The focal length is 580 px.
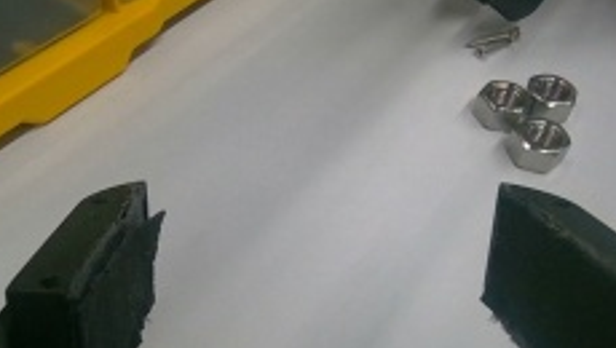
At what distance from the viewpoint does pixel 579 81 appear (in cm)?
29.0

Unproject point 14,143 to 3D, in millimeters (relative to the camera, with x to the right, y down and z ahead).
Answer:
(-130, -14, 249)

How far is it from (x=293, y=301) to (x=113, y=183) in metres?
0.091

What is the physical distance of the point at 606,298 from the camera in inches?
2.96

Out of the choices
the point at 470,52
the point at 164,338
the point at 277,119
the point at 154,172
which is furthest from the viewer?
the point at 470,52

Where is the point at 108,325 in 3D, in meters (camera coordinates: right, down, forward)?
(-0.027, 0.020, 0.076)

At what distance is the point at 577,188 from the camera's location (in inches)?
9.61

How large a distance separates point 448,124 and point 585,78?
79mm

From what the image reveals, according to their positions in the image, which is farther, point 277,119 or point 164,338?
point 277,119

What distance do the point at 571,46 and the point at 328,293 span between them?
0.196 meters

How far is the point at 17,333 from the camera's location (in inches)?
2.61

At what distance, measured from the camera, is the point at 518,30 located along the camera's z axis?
1.007 ft

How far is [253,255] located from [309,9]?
6.42 inches

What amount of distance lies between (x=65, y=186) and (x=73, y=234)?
168 mm

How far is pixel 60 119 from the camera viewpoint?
0.851 feet

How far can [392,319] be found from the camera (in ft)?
0.660

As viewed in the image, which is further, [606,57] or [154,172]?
[606,57]

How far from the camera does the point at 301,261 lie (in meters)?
0.215

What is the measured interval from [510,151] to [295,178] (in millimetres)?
92

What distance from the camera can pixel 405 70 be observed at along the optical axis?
11.45 inches

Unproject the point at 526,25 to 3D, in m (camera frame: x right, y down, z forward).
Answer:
(0.116, -0.079, 0.320)

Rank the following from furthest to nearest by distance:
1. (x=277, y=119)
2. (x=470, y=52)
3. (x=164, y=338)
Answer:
1. (x=470, y=52)
2. (x=277, y=119)
3. (x=164, y=338)

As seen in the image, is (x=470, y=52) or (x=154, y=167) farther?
(x=470, y=52)
